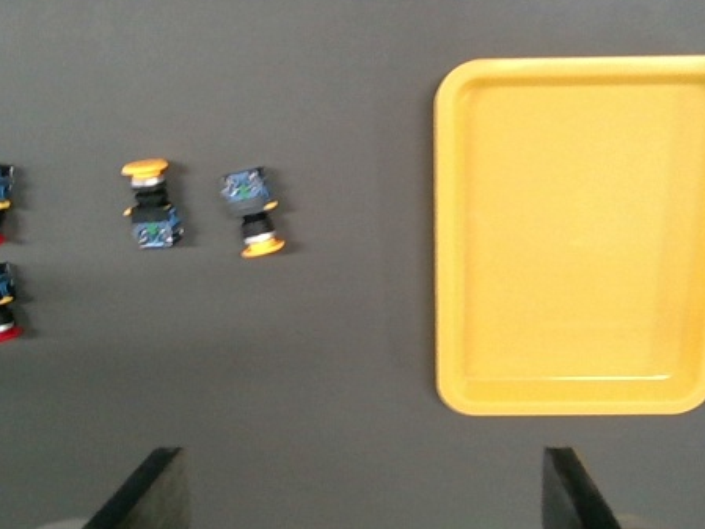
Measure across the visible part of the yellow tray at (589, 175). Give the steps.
Physical size ~ 33.4 cm
Opposite edges: (595, 58), (595, 413)
Size in the image = 413 - 58 = 355 px
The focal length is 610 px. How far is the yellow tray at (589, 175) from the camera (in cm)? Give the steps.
Depth = focal length * physical size / size in the image = 610 * 33.4 / 355 = 57.4 cm
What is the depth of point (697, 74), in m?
0.508
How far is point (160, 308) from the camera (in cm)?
61.2
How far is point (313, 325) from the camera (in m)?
0.609
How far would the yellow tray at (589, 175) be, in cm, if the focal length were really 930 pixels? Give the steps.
Depth = focal length * physical size / size in the image = 930 * 33.4 / 355 = 87.5 cm
